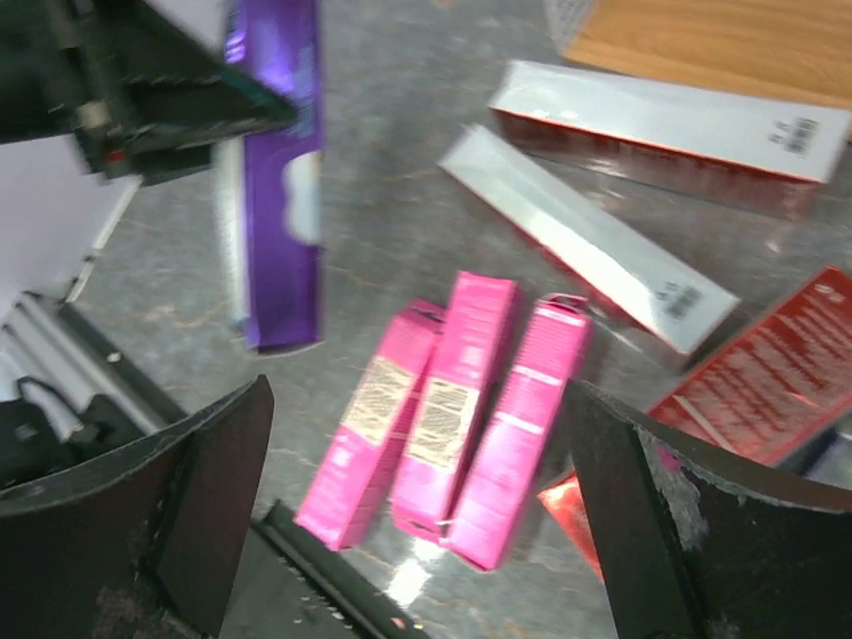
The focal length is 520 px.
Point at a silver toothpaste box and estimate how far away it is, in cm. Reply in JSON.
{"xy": [679, 305], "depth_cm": 26.8}
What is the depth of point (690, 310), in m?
0.265
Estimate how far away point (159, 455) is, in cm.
9.1
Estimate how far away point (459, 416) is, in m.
0.328
